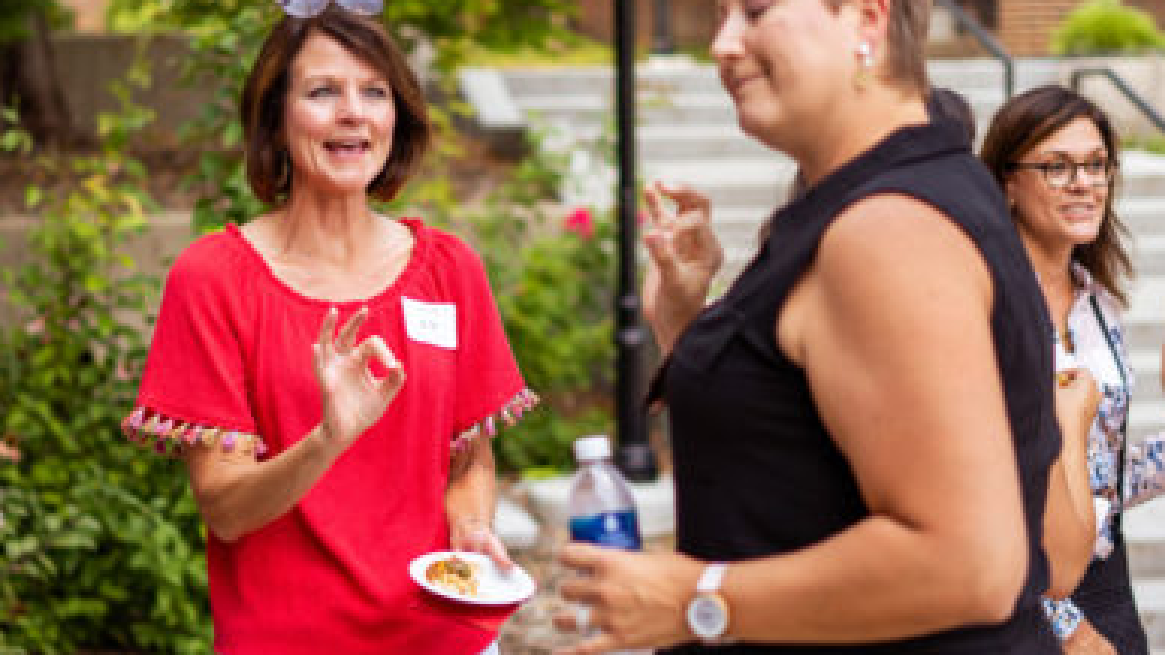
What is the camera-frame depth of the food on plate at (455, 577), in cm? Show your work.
Edges: (428, 566), (478, 585)
True size across the view ~ 8.6 cm
Size in pixels = sqrt((478 - 428)**2 + (585 - 566)**2) = 53 px
Focal length ~ 2050 px
Distance = focal length * true size / size in pixels = 2050 * 8.6 / 53 = 332.6 cm
